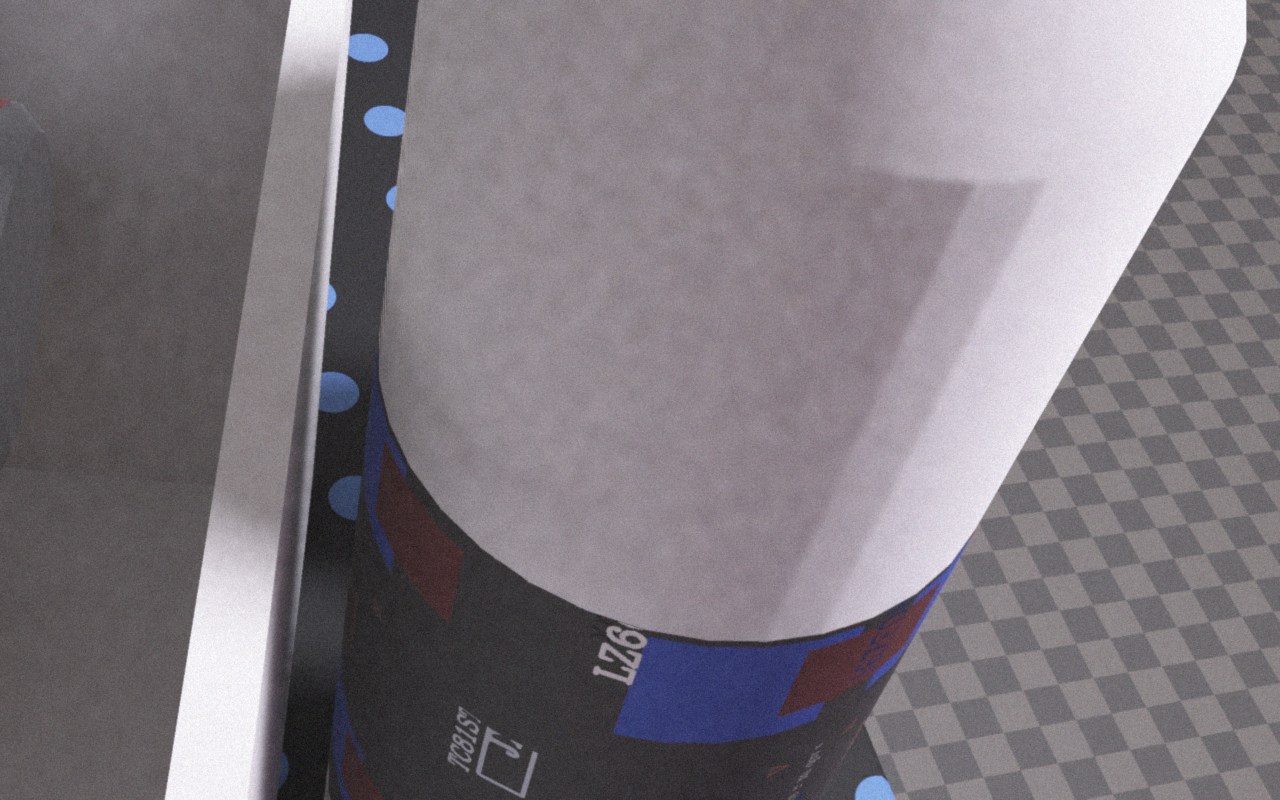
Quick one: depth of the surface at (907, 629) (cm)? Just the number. 23.5
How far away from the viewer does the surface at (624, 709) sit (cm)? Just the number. 22.4
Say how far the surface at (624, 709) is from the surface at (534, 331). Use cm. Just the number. 6.4
